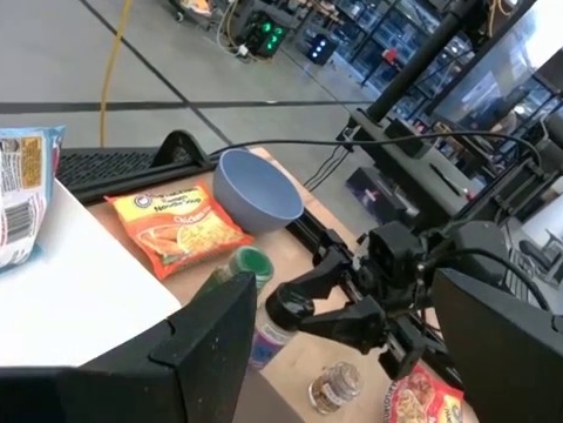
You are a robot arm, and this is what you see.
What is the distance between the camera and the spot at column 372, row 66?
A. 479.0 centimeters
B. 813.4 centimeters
A
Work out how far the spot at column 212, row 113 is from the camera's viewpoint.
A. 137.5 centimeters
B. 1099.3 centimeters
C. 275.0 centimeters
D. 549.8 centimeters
C
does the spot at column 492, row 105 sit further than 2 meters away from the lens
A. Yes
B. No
B
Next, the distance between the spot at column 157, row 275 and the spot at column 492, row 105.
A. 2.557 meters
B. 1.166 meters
B
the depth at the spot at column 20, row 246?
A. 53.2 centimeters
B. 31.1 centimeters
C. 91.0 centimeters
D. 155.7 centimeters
B
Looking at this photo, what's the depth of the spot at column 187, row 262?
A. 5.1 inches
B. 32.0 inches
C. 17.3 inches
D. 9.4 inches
C
